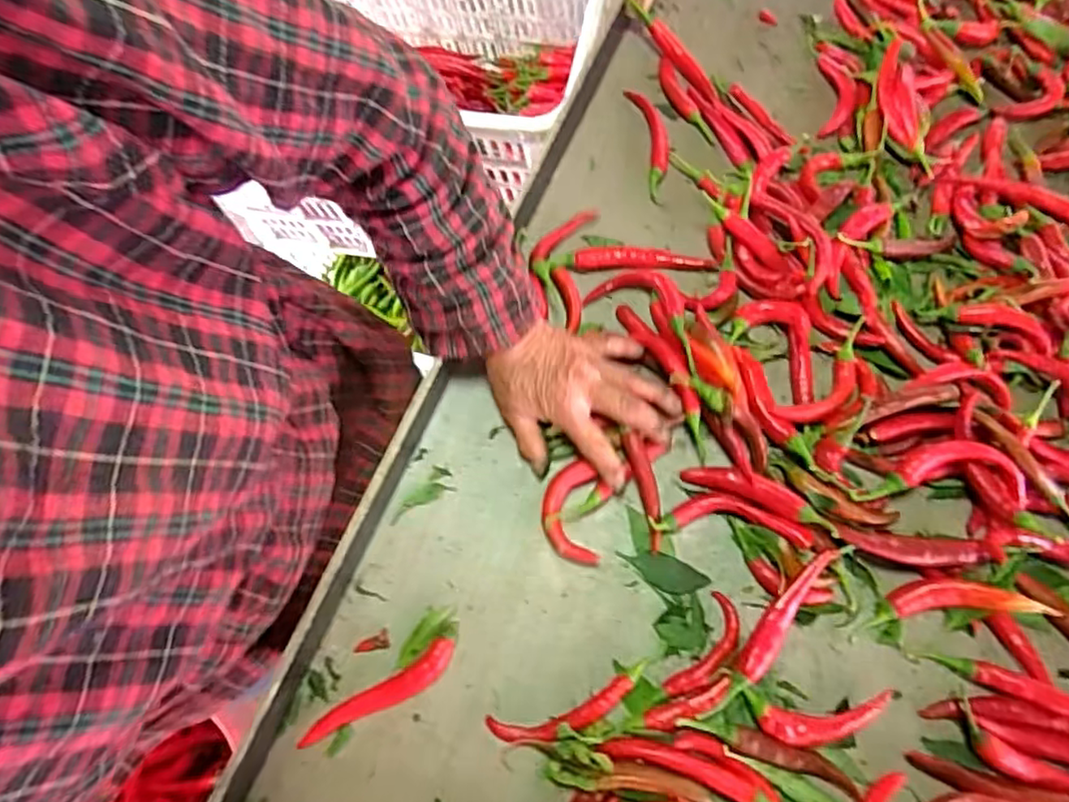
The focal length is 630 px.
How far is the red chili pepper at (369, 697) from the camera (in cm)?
43.7
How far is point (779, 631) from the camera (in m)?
0.44
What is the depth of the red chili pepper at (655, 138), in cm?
64.9
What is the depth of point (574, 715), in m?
0.43
